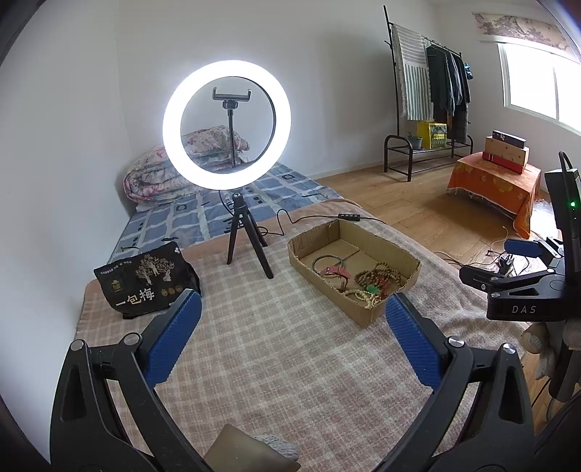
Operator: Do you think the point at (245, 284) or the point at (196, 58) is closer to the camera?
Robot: point at (245, 284)
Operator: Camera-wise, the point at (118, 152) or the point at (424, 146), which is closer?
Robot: point at (118, 152)
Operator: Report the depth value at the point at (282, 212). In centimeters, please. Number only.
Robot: 81.9
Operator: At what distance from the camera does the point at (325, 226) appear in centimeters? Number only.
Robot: 56.4
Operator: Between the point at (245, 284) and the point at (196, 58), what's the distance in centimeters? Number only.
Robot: 161.2
